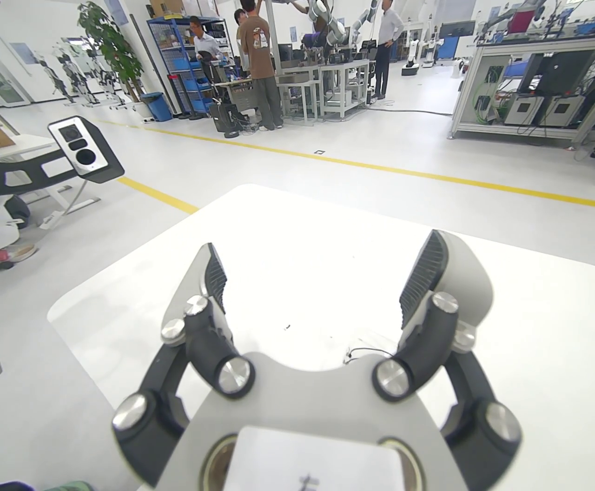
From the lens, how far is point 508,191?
1.792 m

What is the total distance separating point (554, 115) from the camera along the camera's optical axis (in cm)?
215.3

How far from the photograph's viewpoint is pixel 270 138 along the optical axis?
3.402m

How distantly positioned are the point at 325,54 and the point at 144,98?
3.721 m

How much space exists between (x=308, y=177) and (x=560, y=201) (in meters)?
2.137

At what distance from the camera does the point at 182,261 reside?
0.510 metres

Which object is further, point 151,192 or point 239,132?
point 239,132

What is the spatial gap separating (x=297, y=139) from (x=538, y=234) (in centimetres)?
294.4

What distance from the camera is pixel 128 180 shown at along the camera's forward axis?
2.493 meters

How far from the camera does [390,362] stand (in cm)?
5.9

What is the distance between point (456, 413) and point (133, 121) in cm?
657.7

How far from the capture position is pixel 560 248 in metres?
1.295

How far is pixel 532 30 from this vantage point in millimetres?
2091

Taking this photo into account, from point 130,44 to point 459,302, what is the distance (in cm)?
637.0

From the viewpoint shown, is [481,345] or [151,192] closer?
[481,345]

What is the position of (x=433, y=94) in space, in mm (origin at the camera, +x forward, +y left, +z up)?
(4282, -2452, 2804)

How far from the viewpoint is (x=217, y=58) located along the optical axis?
3.812 metres

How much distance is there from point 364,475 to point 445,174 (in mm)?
2503

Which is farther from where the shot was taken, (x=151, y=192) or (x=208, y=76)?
(x=208, y=76)

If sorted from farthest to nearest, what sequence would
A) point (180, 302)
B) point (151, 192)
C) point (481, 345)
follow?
point (151, 192), point (481, 345), point (180, 302)

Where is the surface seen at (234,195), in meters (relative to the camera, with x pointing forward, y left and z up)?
(0.747, 0.292, 0.125)

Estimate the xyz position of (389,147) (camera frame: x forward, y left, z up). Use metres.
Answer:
(2.731, -0.985, 1.093)

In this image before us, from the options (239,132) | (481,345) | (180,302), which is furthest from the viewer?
(239,132)
